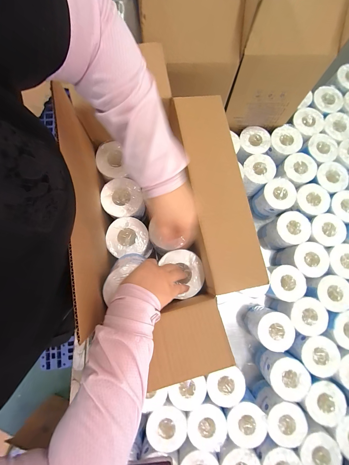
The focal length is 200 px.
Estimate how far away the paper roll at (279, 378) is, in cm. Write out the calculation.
Endpoints: (261, 346), (303, 398)
True size: about 18.4 cm
Size in the image = sqrt((303 - 261)^2 + (398 - 346)^2) = 67 px
Distance from the camera = focal length * true size / size in the image = 200 * 18.4 / 67 = 54.9 cm
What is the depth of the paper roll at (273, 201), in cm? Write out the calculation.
Endpoints: (251, 210), (294, 186)
True size: about 16.3 cm
Size in the image = sqrt((294 - 251)^2 + (210 - 186)^2) = 49 px
Distance from the camera = focal length * true size / size in the image = 200 * 16.3 / 49 = 66.5 cm
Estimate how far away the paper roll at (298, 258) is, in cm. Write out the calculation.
Endpoints: (277, 252), (327, 272)
True size: about 16.6 cm
Size in the image = sqrt((327 - 277)^2 + (272 - 252)^2) = 54 px
Distance from the camera = focal length * true size / size in the image = 200 * 16.6 / 54 = 61.5 cm
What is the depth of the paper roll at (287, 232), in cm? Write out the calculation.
Endpoints: (258, 237), (310, 222)
True size: about 17.1 cm
Size in the image = sqrt((310 - 258)^2 + (237 - 222)^2) = 54 px
Distance from the camera = focal length * true size / size in the image = 200 * 17.1 / 54 = 63.3 cm
